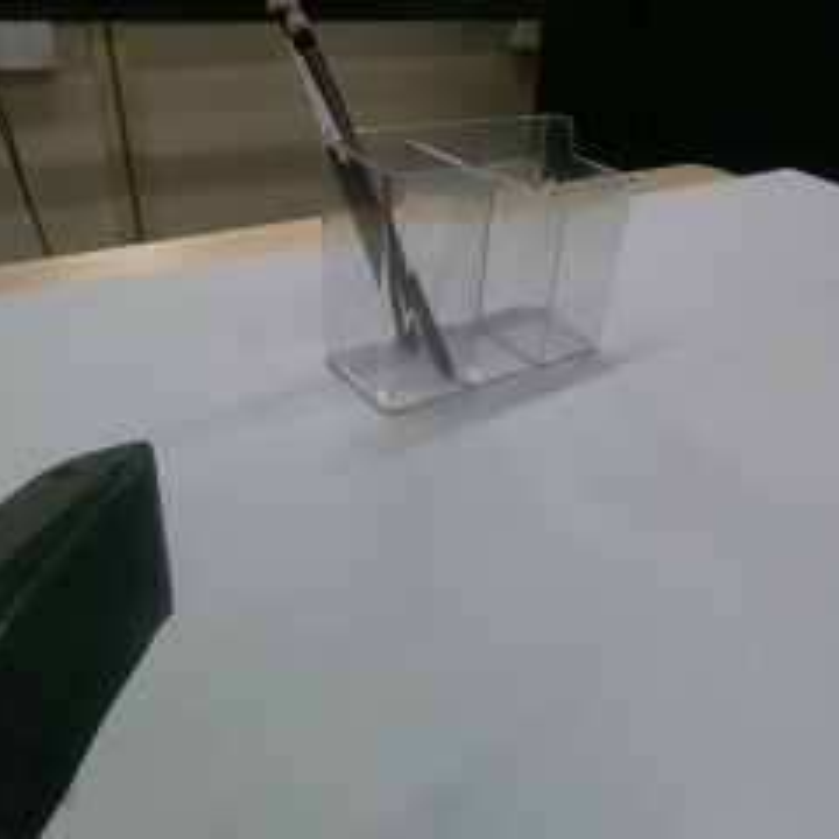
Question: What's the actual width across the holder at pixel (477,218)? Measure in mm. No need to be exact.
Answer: around 132 mm

